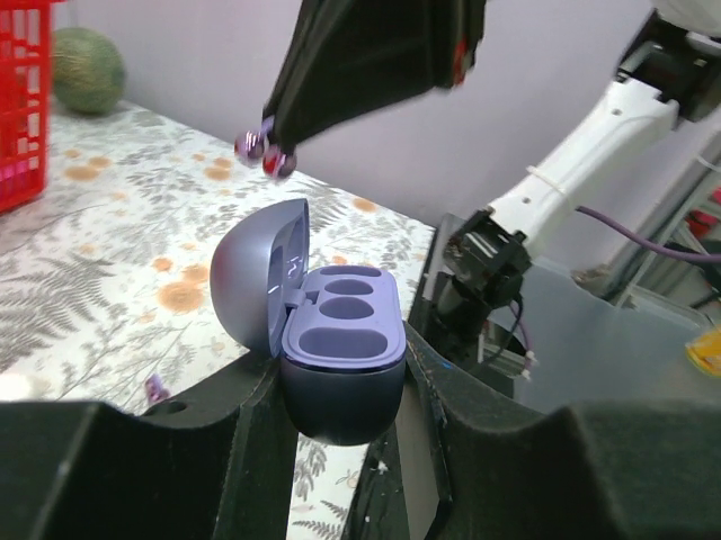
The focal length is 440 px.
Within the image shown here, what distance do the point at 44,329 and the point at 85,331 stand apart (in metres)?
0.032

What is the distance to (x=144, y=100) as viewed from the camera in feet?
2.697

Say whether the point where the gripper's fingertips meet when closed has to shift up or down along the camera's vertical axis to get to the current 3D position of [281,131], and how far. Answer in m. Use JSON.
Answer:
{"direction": "up", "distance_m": 0.079}

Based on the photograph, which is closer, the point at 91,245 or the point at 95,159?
the point at 91,245

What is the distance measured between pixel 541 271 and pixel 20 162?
73.5cm

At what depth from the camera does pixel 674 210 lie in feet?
2.119

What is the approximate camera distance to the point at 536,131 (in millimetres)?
673

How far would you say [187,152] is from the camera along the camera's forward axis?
2.315 ft

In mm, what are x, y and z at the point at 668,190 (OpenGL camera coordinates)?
(472, 124, -651)

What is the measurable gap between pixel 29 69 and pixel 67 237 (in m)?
0.169

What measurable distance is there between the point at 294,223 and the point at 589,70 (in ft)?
2.194

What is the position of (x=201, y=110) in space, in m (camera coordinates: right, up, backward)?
(-0.275, 0.298, -0.802)

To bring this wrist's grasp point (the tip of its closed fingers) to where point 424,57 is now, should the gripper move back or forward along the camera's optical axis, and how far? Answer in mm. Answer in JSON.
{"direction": "forward", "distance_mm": 52}

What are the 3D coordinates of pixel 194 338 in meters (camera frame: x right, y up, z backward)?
(-0.153, -0.062, -0.428)

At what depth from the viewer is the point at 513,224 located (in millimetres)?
450

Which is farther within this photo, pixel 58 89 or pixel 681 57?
pixel 58 89

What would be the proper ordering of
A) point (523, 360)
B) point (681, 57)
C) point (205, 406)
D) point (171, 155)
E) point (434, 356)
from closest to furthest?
point (205, 406)
point (434, 356)
point (681, 57)
point (523, 360)
point (171, 155)

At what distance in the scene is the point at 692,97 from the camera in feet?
1.340

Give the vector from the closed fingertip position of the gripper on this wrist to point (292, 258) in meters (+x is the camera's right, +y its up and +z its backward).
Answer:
(-0.014, 0.022, 0.035)

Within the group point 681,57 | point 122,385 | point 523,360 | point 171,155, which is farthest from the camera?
point 171,155

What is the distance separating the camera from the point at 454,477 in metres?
0.061

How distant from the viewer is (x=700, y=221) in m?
1.189

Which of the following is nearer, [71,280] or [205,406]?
[205,406]

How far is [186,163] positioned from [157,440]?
0.703 m

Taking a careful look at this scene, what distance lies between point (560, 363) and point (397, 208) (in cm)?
38.5

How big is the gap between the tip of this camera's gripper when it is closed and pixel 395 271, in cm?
47.0

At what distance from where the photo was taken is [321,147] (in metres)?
0.781
